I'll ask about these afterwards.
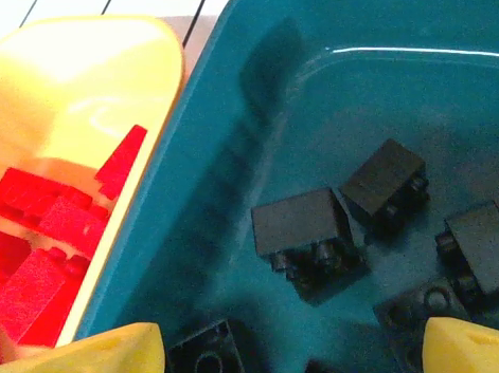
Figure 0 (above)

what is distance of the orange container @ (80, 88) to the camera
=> It's roughly 29.8 centimetres from the lens.
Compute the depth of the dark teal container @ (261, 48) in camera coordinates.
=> The depth is 21.6 centimetres.
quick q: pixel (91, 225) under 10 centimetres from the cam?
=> no
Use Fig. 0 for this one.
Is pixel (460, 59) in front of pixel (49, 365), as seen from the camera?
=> no
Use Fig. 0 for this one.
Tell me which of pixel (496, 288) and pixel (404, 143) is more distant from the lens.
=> It's pixel (404, 143).
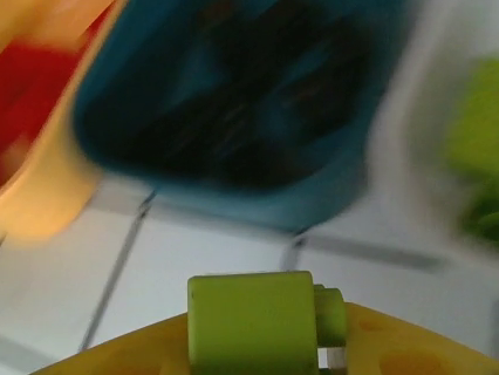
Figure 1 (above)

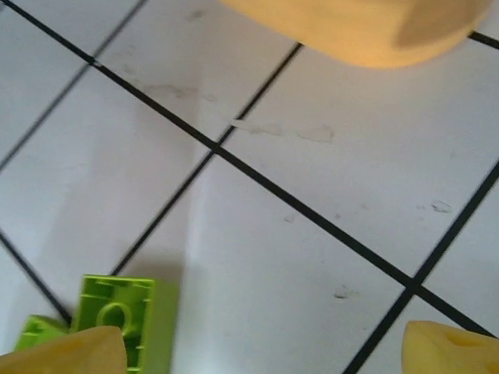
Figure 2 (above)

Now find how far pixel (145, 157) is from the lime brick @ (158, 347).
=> Around 8.8 centimetres, point to point.
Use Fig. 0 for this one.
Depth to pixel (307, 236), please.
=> 14.7 centimetres, roughly.
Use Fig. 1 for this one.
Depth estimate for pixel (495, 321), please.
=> Looks like 19.9 centimetres.
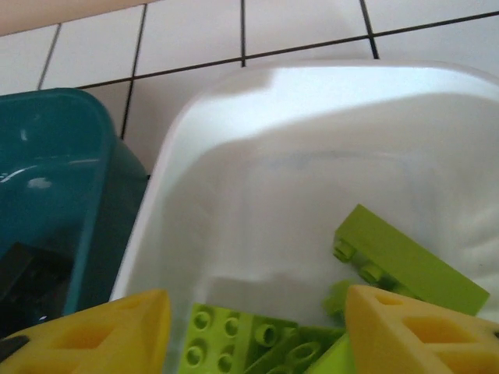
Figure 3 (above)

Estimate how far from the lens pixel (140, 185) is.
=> The camera is 19.3 centimetres from pixel (140, 185).
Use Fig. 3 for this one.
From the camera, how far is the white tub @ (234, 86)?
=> About 15.6 centimetres from the camera.
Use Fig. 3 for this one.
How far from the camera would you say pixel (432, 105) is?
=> Approximately 14.6 centimetres.
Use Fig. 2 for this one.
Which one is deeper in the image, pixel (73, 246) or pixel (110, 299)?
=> Pixel (73, 246) is farther.
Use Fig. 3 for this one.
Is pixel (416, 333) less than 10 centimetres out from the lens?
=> yes
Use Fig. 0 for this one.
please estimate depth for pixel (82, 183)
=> The depth is 27.9 centimetres.
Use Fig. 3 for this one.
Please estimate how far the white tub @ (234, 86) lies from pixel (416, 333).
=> ~13.0 centimetres
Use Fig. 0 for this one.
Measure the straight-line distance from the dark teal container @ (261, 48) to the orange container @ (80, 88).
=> That's roughly 14.7 centimetres.
